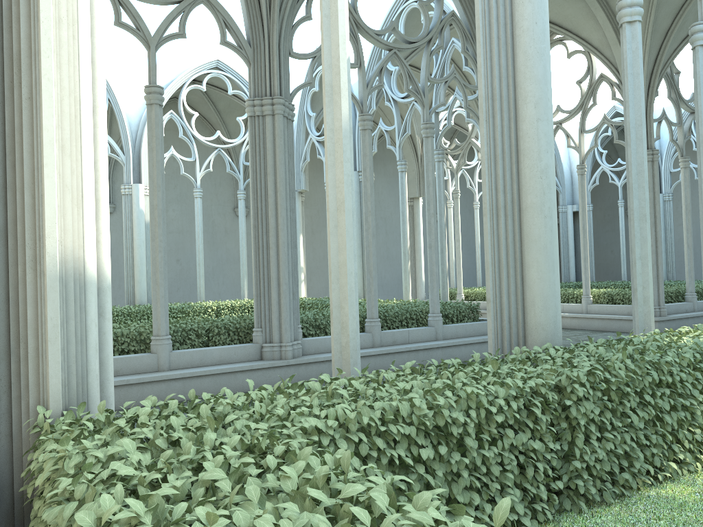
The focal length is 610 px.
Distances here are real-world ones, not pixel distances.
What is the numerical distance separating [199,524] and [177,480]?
23cm

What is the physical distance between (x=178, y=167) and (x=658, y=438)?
1917 cm

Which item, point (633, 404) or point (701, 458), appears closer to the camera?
point (633, 404)

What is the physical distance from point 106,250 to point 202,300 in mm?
13929

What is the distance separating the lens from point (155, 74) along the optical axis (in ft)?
26.3

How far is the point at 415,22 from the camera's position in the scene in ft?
47.0

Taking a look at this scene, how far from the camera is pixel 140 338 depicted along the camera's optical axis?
8.12 metres

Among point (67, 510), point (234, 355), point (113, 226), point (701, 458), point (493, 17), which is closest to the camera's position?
point (67, 510)

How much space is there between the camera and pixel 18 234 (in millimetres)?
2836

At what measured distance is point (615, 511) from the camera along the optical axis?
3.53 m

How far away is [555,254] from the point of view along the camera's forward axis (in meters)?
4.64

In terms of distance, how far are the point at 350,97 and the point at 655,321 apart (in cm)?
1151

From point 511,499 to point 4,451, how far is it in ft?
8.35

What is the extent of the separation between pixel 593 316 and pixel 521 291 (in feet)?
35.4

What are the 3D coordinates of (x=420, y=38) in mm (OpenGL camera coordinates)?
(1183, 3854, -10436)

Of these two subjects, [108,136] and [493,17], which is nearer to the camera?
[493,17]

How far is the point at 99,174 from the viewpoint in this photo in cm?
320

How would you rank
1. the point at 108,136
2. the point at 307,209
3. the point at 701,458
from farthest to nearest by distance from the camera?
the point at 307,209, the point at 108,136, the point at 701,458

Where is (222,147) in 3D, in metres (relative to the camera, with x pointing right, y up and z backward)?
(-3.67, 3.30, -17.26)

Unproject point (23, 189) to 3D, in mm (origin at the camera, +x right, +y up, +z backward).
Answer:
(-1538, 346, -2856)

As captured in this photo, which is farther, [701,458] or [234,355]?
[234,355]

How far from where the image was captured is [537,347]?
170 inches

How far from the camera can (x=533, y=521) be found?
10.9 feet
